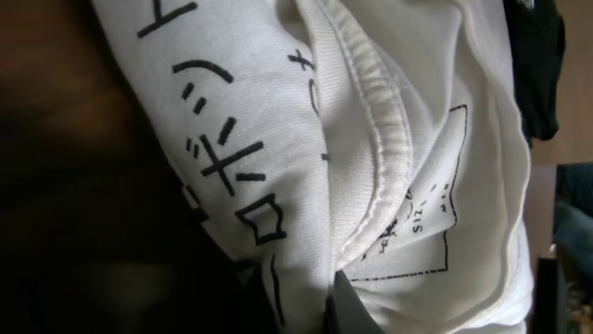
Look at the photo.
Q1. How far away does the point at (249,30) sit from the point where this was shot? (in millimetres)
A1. 85

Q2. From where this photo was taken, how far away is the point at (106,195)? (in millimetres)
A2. 76

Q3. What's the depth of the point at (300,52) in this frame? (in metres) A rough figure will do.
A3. 0.10

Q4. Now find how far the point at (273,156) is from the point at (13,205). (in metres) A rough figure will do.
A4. 0.06

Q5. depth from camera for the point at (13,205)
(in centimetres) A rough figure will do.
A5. 6

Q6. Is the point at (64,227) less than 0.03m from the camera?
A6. no

